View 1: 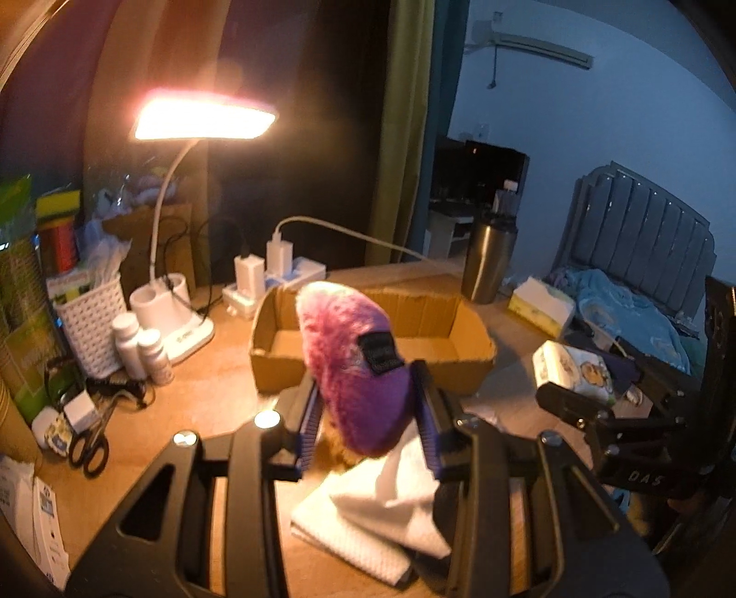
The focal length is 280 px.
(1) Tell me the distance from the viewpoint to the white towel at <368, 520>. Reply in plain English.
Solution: I'd say 15.3 cm.
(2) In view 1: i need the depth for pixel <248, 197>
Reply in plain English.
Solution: Maybe 69.5 cm.
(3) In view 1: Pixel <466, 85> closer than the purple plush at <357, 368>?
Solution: nope
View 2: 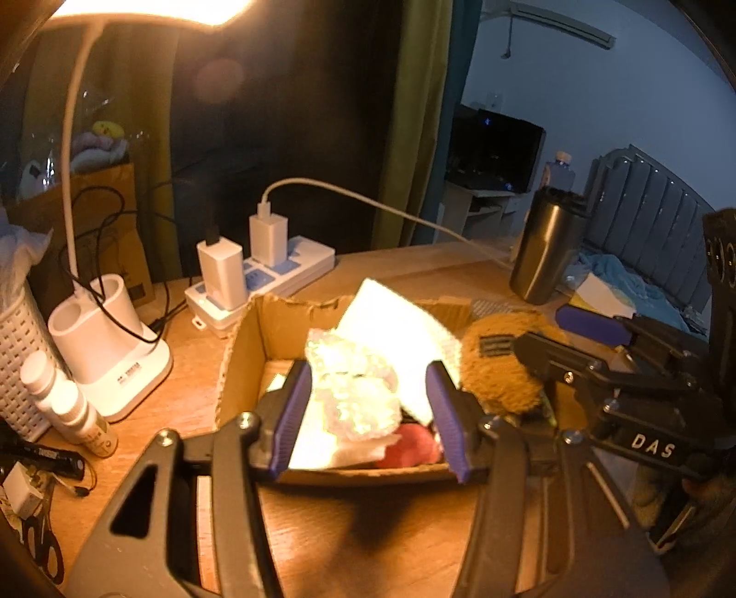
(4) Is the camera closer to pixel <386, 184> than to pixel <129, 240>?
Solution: nope
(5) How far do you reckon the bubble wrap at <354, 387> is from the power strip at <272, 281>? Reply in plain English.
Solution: About 18.7 cm apart.
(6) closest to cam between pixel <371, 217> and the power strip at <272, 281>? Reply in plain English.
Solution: The power strip at <272, 281> is closer.
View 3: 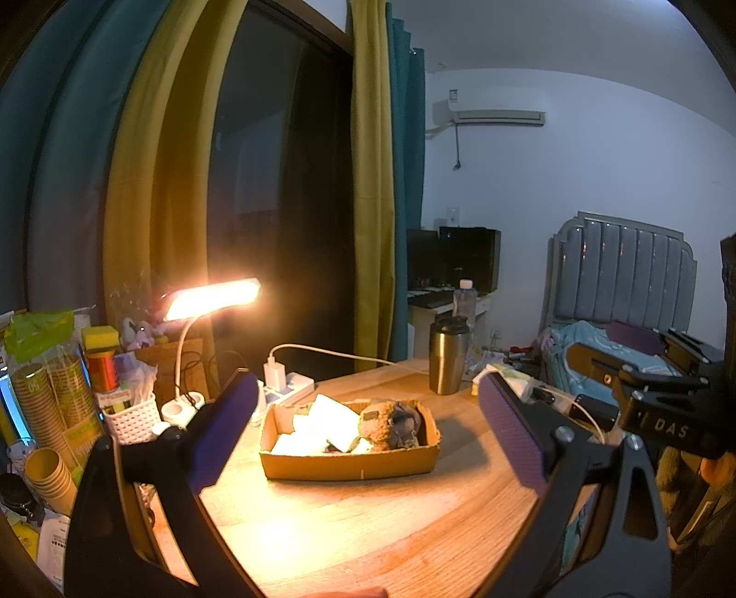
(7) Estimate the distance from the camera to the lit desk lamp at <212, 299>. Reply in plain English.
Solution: It's roughly 30.3 cm from the lens.
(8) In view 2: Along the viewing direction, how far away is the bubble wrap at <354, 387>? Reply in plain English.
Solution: That's 14.7 cm.
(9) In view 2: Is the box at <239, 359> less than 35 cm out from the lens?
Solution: yep
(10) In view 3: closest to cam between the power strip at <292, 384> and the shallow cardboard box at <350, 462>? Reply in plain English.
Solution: The shallow cardboard box is closer to the camera.
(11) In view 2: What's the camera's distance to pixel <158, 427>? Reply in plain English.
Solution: It's about 15.8 cm away.
